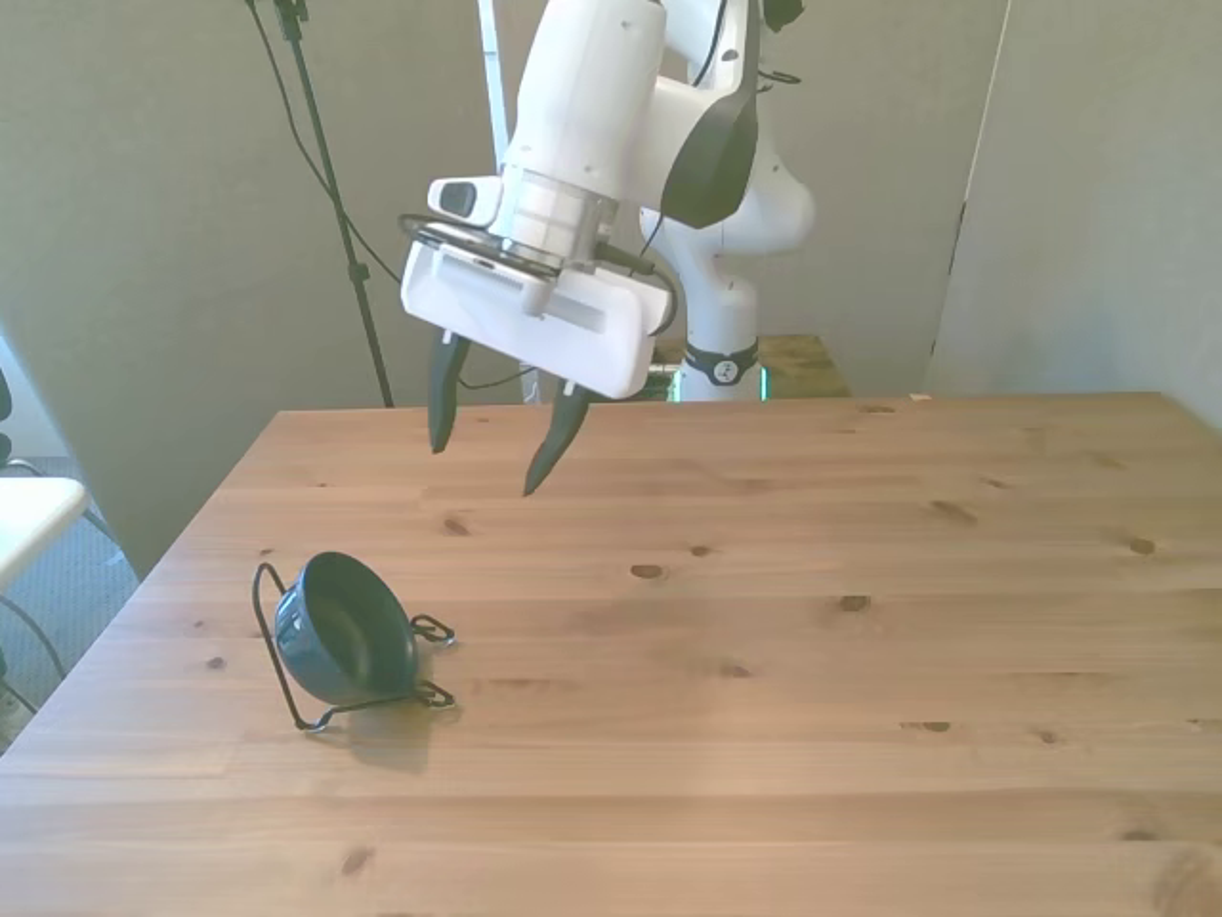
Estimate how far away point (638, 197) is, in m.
0.569
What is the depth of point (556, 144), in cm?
47.1
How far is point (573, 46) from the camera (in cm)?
45.2
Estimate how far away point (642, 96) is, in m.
0.477
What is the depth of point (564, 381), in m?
0.527
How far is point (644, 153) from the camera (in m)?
0.542
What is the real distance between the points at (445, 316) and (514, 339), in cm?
6.0
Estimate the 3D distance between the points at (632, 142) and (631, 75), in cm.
4.1
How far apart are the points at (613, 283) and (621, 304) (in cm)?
1.6
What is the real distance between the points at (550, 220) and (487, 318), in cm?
9.0
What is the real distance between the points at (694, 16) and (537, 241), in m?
0.312
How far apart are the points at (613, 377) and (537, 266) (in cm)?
9.1
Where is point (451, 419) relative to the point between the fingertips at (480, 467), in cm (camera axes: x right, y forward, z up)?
-2.5, 1.2, 3.8
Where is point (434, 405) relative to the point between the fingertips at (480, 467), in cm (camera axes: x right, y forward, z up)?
-3.4, -0.5, 4.7
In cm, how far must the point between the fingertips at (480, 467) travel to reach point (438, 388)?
6.8
